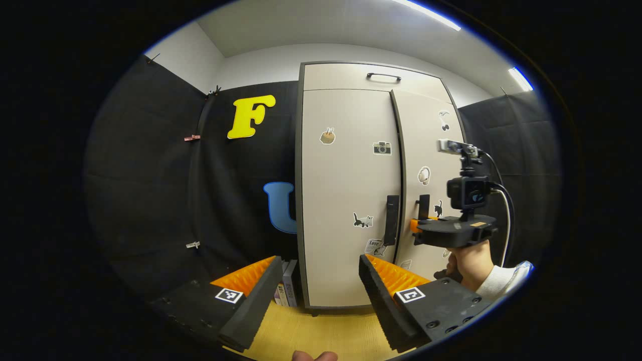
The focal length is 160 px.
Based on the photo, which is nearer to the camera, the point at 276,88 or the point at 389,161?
the point at 389,161

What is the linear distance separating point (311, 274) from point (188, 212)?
79.9 centimetres

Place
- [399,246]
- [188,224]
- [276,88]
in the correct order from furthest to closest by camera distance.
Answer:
1. [276,88]
2. [188,224]
3. [399,246]

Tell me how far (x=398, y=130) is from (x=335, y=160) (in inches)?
8.06

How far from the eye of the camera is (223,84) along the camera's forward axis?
823mm

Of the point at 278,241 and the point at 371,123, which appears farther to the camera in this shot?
the point at 278,241

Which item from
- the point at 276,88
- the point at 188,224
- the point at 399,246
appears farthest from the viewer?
the point at 276,88

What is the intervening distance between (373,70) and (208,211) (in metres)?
1.116

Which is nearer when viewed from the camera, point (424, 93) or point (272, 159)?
point (424, 93)

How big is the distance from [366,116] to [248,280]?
17.70 inches

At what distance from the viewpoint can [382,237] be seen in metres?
0.384

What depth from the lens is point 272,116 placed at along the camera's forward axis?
822 mm

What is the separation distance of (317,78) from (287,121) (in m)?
0.461

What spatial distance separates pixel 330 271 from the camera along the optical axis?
39.7cm

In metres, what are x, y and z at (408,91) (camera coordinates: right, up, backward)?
(0.284, 0.337, -0.379)

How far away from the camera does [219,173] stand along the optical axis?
78.8cm

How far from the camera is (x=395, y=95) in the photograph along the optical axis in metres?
0.378

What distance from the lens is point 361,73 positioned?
0.390 metres

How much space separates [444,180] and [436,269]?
1.146 feet

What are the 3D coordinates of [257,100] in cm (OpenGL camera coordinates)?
(-39.1, 58.4, -81.7)

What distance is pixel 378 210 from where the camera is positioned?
1.262 ft

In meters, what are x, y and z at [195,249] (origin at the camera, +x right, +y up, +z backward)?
(-0.749, -0.458, -0.664)

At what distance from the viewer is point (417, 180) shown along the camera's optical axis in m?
0.374
